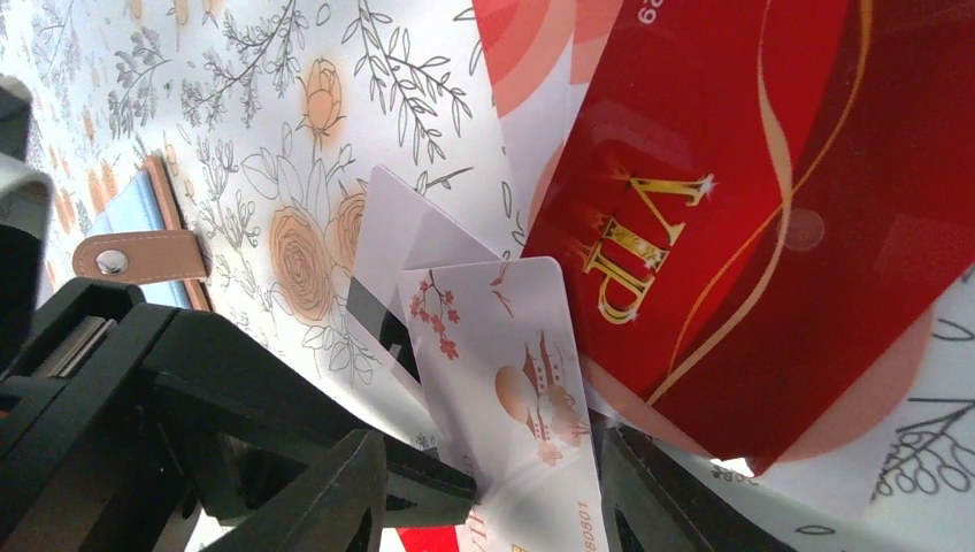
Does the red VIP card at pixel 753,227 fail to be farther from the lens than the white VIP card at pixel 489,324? Yes
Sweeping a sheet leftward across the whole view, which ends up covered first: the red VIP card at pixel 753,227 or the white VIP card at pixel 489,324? The red VIP card
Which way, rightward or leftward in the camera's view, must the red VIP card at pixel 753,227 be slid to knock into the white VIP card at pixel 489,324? Leftward
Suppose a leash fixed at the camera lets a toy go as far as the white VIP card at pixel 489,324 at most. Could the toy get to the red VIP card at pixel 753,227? Yes
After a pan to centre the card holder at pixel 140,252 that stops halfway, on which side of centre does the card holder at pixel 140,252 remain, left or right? Left
